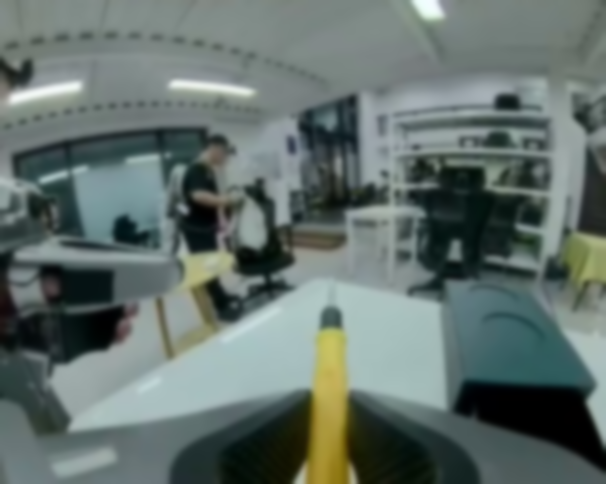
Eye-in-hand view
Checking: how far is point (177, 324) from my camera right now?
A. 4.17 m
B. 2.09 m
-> B
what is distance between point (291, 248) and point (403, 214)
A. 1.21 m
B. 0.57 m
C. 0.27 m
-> A
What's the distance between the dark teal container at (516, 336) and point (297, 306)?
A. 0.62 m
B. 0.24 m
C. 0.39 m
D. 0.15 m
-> C
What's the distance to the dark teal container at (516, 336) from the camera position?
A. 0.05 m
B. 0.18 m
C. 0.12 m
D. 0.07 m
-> B
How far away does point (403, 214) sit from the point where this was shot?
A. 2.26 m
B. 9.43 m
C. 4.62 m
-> A
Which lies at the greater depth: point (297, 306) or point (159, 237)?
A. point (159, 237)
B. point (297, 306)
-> A
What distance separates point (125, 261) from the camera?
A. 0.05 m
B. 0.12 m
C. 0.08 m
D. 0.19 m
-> B
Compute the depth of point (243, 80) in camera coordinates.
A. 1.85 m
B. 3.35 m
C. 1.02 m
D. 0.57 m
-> B
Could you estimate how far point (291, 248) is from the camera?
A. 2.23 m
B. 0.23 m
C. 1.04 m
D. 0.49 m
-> A
